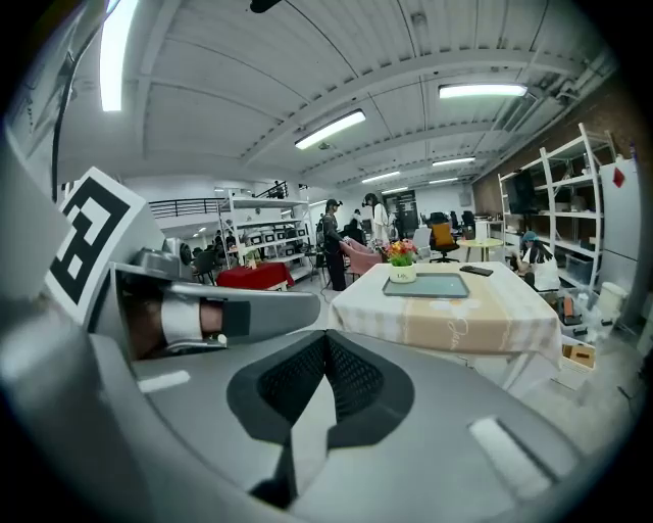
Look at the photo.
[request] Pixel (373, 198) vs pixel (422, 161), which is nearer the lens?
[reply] Pixel (373, 198).
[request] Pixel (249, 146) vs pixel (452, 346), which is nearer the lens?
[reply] Pixel (452, 346).
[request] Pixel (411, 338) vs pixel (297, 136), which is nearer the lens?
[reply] Pixel (411, 338).
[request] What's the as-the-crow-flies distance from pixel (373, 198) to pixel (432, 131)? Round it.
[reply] 2.3 meters.
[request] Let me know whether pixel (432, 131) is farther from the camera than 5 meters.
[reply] No.
